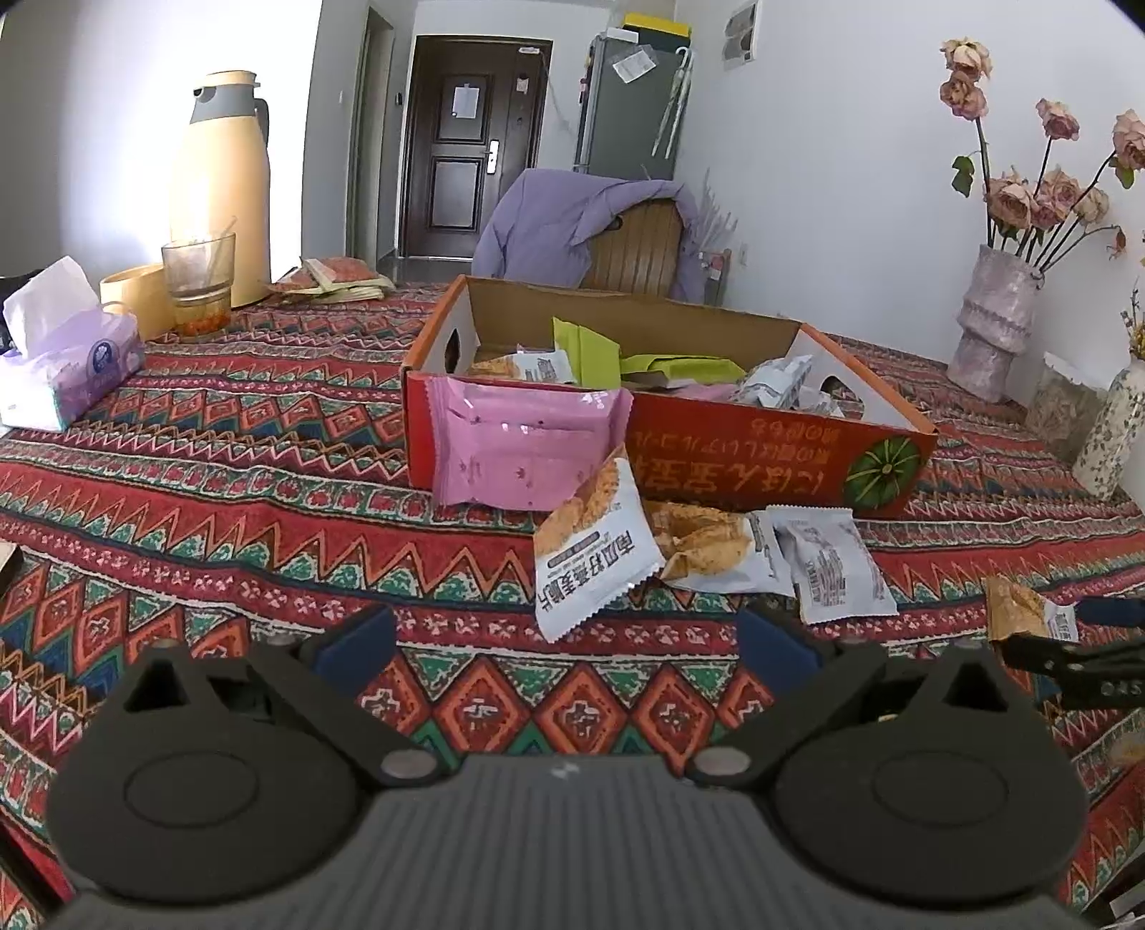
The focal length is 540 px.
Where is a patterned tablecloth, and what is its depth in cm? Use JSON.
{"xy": [287, 458], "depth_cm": 29.4}
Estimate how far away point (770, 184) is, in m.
1.631
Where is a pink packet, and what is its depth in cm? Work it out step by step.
Position in the image: (527, 451)
Opposite edges: (432, 440), (609, 453)
Span in pixels = √((609 - 432)² + (453 - 440)²) = 177 px
Real span ≈ 8.5 cm
Depth = focal length × real span / span in pixels = 540 × 8.5 / 177 = 25.9 cm
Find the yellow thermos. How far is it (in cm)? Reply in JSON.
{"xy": [222, 187], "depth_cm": 46.7}
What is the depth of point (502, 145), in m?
3.979
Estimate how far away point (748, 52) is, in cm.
162.9
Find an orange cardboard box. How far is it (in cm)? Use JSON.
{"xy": [781, 458], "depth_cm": 28.9}
